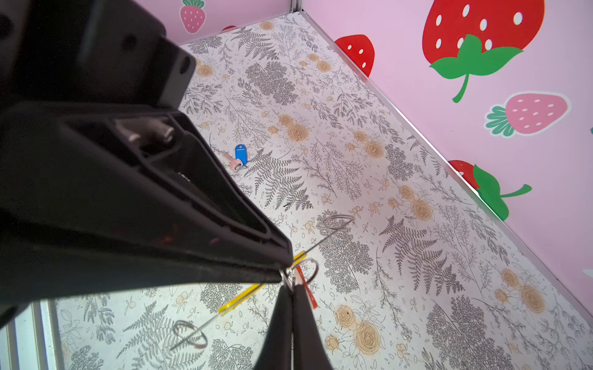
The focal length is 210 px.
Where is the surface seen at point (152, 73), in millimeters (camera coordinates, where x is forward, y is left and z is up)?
(80, 54, 39)

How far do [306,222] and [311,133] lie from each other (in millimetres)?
187

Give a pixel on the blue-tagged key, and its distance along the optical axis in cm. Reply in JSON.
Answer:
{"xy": [240, 155], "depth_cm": 42.3}

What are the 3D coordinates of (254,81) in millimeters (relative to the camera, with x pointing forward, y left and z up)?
(512, 94, 227)

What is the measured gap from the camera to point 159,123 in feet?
0.256

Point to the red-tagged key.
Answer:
[309, 292]

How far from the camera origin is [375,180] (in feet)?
1.400

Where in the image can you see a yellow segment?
[244,296]

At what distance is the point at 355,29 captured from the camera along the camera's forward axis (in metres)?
0.544

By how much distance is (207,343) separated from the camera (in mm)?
296

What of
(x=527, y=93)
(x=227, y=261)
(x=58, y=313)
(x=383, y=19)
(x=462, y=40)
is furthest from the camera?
(x=383, y=19)

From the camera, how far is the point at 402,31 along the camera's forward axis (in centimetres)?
45.0

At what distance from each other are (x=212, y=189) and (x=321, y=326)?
0.312m

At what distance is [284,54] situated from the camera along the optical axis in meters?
0.562

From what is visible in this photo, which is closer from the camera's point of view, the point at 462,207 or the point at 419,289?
the point at 419,289

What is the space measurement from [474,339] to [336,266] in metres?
0.234

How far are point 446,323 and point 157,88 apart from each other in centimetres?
46.2

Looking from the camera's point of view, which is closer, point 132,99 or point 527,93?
point 132,99

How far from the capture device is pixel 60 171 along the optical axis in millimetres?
43

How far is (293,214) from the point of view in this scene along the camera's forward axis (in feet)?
1.257
